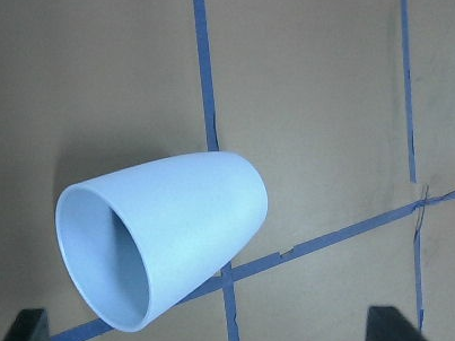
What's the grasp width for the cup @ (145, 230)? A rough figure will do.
The width of the cup @ (145, 230) is 7 centimeters.

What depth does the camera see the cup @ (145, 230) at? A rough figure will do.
Seen from the camera, the cup @ (145, 230) lies at a depth of 22 centimeters.

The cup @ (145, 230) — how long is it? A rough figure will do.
Taking its longest dimension, the cup @ (145, 230) measures about 11 centimeters.

